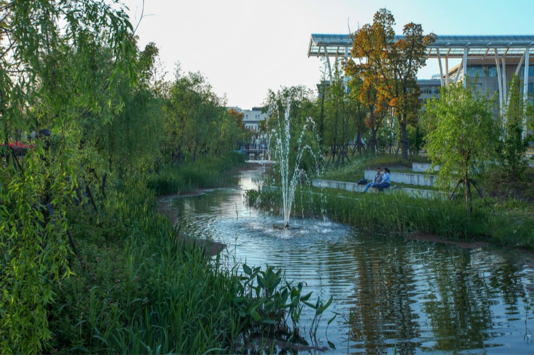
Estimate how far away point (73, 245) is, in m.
5.23
